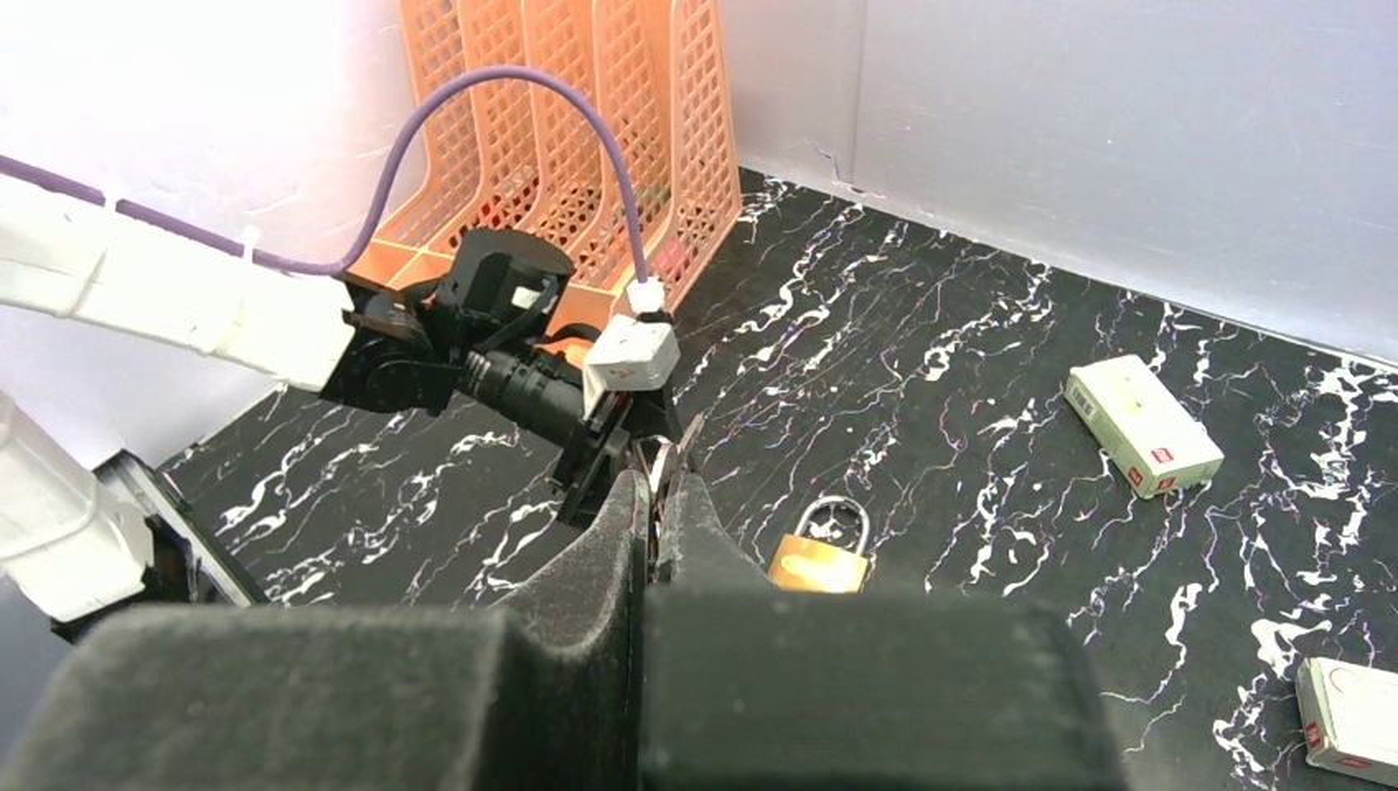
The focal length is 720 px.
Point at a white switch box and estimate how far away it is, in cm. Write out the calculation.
Position in the image: (1158, 444)
Opposite edges: (1096, 362), (1188, 485)
Apparent size = √((1188 - 1096)² + (485 - 362)²) = 154 px
Actual size ≈ 11.7 cm
Depth = focal length · actual size / apparent size = 720 · 11.7 / 154 = 54.7 cm
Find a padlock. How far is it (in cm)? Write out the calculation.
Position in the image: (813, 567)
Opposite edges: (783, 540), (866, 546)
Apparent size = √((866 - 783)² + (546 - 540)²) = 83 px
Actual size ≈ 6.5 cm
Depth = focal length · actual size / apparent size = 720 · 6.5 / 83 = 56.4 cm
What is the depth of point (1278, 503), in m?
0.527
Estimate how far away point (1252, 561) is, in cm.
50.2
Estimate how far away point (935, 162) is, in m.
0.757
